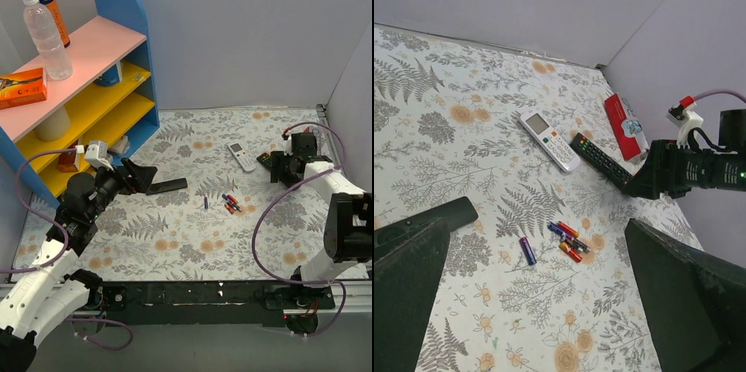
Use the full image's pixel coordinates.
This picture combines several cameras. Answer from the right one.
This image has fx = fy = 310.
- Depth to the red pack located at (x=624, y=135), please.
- approximately 29.2 in
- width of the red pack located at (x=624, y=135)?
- approximately 2.5 in
